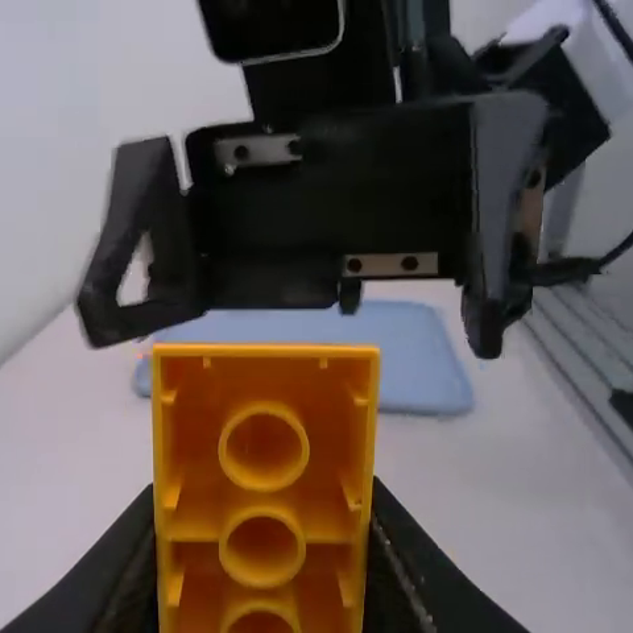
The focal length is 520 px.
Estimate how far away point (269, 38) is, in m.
0.154
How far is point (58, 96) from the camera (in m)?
0.771
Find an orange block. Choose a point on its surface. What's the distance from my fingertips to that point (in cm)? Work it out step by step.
Where the fingertips would meet: at (261, 508), depth ≈ 9.5 cm
Orange block: at (264, 427), depth ≈ 8.4 cm
Ahead = object depth - fingertip depth = 8.4 - 9.5 = -1.1 cm
Right of the fingertips ≈ 0.0 cm
Down from the fingertips ≈ -1.7 cm
Total distance = sqrt(ahead^2 + right^2 + down^2) = sqrt((-1.1)^2 + 0.0^2 + (-1.7)^2) = 2.0 cm
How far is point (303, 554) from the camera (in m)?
0.076
